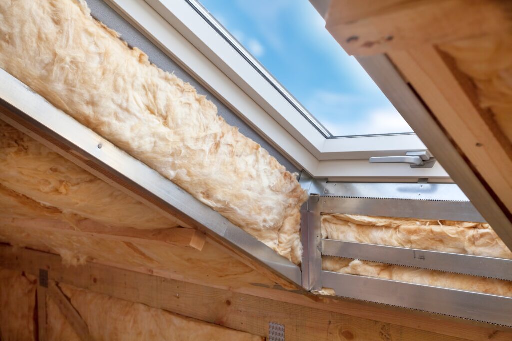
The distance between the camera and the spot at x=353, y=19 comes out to 0.7 meters.
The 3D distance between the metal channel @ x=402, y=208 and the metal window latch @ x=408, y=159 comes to 0.1 meters.
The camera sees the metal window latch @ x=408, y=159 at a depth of 1.3 meters.
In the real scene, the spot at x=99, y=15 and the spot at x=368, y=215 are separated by 0.7 meters, point to point.
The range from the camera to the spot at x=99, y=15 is 1.1 meters.
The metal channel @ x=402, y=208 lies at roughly 1.3 meters from the camera.
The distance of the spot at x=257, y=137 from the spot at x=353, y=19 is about 0.7 meters.
